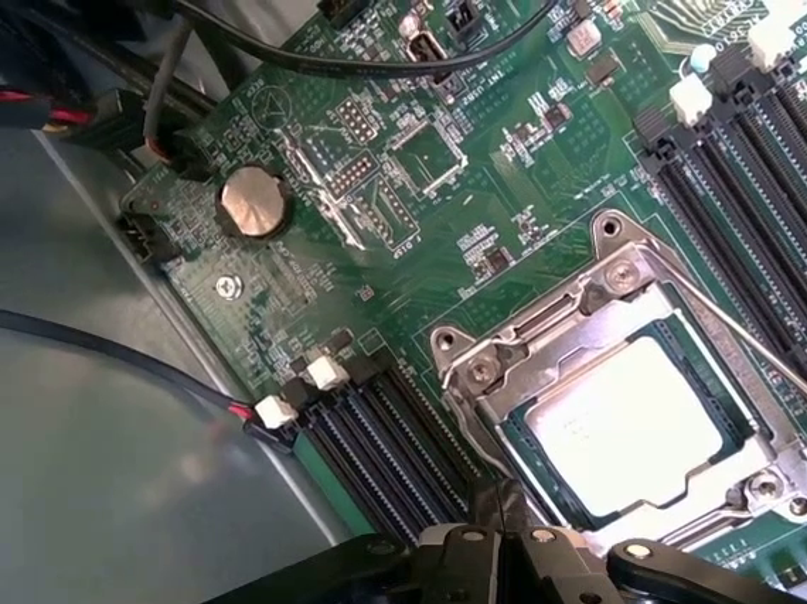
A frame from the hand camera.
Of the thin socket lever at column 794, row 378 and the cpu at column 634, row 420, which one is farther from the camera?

That's the cpu.

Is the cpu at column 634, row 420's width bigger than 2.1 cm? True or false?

True.

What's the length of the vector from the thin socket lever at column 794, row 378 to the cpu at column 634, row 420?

Straight line: 4.0 cm.

